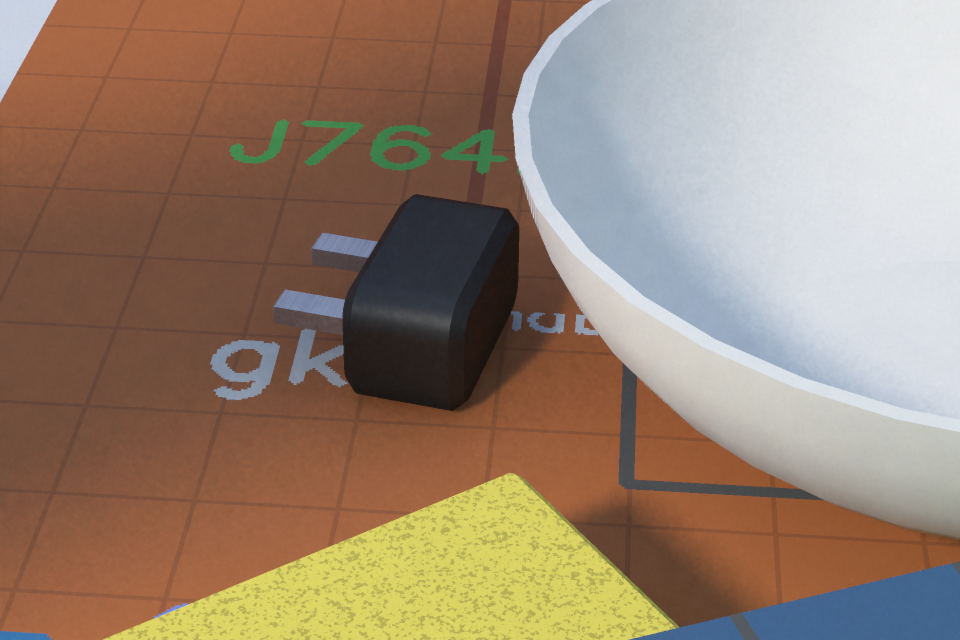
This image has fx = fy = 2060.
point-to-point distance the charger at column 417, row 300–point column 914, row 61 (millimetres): 140
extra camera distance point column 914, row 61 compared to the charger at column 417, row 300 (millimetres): 70
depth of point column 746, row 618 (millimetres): 243
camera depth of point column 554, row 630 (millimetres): 308
